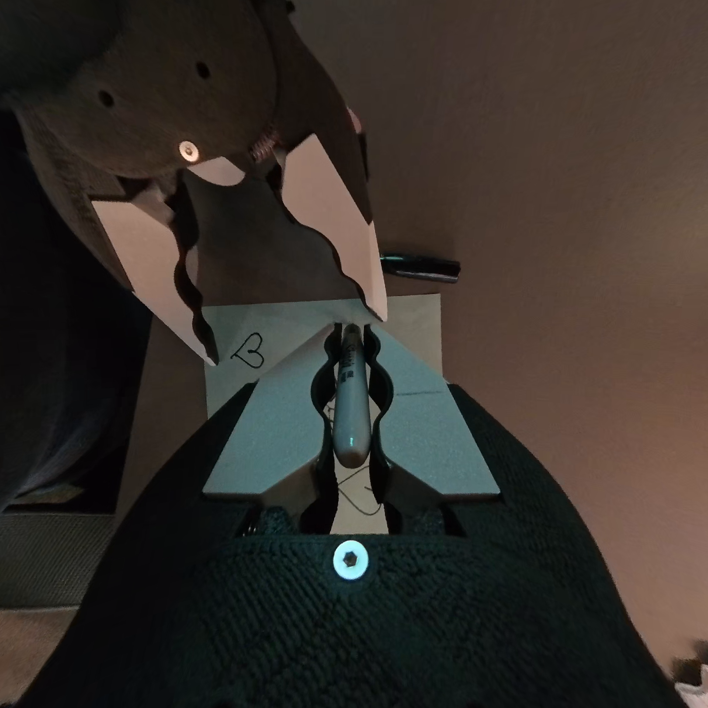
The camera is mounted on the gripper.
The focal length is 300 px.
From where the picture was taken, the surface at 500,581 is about 4.7 centimeters away.
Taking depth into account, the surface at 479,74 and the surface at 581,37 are 6.2 centimeters apart.
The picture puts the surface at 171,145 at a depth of 10.1 centimeters.
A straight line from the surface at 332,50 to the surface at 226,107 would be 14.1 centimeters long.
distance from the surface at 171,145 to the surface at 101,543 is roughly 33.6 centimeters
